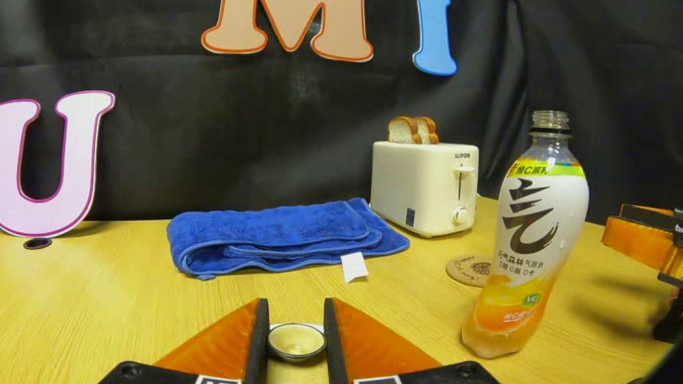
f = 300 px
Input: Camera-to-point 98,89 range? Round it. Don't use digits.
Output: thirty-six centimetres
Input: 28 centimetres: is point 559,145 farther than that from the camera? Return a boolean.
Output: false
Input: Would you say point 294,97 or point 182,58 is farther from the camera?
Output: point 294,97
